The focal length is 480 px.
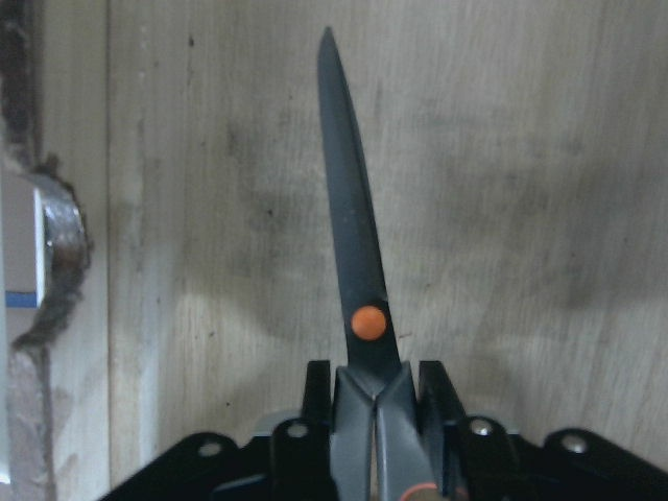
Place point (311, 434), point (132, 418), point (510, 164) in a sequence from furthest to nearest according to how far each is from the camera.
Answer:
1. point (510, 164)
2. point (132, 418)
3. point (311, 434)

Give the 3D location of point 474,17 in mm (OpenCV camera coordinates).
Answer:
(45, -76, 158)

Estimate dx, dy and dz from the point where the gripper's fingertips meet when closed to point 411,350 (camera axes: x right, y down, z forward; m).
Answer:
(0.015, -0.022, 0.016)

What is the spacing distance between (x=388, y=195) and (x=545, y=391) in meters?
0.095

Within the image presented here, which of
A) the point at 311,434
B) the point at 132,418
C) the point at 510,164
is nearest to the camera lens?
the point at 311,434

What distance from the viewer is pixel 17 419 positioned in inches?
4.38

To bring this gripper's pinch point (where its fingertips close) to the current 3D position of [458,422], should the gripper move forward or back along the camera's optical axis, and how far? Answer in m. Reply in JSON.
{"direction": "back", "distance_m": 0.041}

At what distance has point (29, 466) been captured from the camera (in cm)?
11.3

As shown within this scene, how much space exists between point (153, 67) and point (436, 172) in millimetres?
93

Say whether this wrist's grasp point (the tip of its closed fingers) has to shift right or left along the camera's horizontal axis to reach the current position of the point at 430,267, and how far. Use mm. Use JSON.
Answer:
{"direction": "right", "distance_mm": 21}

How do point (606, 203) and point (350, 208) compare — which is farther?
point (606, 203)

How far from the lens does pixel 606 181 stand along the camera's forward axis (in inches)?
6.61

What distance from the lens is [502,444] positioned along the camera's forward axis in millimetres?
109

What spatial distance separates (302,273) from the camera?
0.171m

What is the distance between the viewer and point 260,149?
16.2 cm

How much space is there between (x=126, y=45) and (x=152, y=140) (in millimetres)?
25

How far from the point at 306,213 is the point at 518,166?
2.93 inches

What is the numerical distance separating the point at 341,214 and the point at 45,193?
0.248ft

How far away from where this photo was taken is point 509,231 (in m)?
0.170

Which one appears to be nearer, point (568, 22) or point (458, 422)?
point (458, 422)

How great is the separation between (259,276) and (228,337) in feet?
0.082

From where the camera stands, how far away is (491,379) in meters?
0.179

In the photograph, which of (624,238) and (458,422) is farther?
(624,238)

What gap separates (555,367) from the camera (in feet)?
0.589

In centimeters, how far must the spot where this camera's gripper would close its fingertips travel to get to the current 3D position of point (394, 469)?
2.2

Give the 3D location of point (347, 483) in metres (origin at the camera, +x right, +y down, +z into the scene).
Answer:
(0.002, 0.067, 0.138)

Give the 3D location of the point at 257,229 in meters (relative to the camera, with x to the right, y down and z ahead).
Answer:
(-0.028, -0.007, 0.167)
